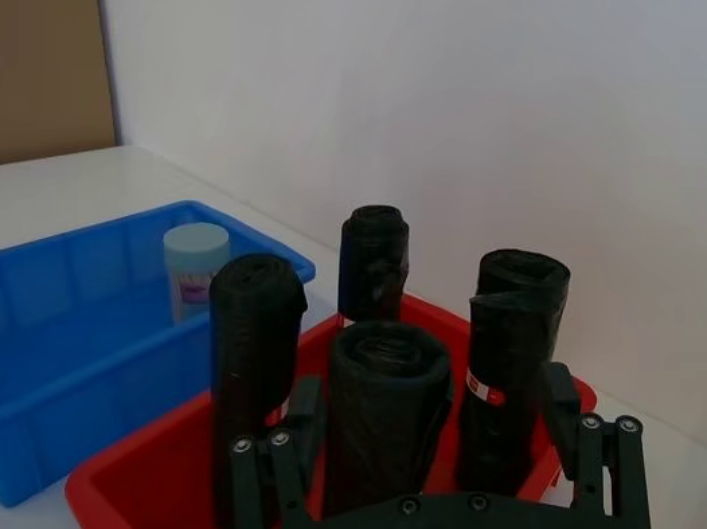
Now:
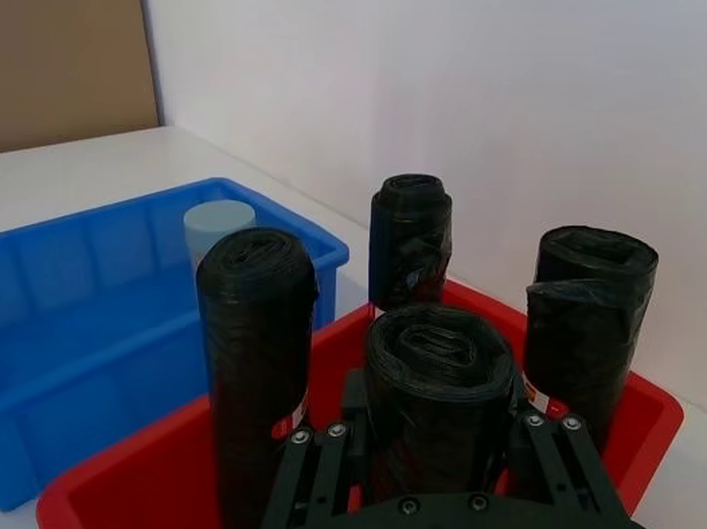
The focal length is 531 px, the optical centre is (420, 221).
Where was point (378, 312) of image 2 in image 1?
[347, 321]
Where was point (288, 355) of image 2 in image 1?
[281, 356]
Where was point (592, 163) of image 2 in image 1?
[525, 192]
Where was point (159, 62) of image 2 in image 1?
[118, 83]
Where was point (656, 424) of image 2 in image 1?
hidden
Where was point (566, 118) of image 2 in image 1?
[504, 154]
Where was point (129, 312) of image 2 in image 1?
[107, 326]
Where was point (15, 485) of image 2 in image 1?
[22, 482]
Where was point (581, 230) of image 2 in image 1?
[512, 252]
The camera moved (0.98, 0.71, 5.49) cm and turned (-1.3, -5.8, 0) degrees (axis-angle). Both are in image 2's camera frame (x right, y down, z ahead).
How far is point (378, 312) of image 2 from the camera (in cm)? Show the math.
Same point in image 1: (347, 321)
Lens distortion: small
Without the rotation = (347, 321) rotated by (1.3, 5.8, 0) degrees = (401, 308)
Parallax in x = 401 − 378 = 23 px
Pixels from centre = 401 − 420 = -19 px
Depth = (focal length × move right − pixels from centre × move ahead) ÷ parallax = (531 × 0.98 − (-19) × 5.49) ÷ 23 = (520.38 − (-104.31)) ÷ 23 = 624.69 ÷ 23 = 27.2 cm
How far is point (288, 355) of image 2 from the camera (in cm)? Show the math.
Same point in image 1: (281, 356)
Lens distortion: small
Without the rotation = (281, 356) rotated by (1.3, 5.8, 0) degrees = (338, 341)
Parallax in x = 338 − 288 = 50 px
Pixels from centre = 338 − 420 = -82 px
Depth = (focal length × move right − pixels from centre × move ahead) ÷ parallax = (531 × 0.98 − (-82) × 5.49) ÷ 50 = (520.38 − (-450.18)) ÷ 50 = 970.56 ÷ 50 = 19.4 cm
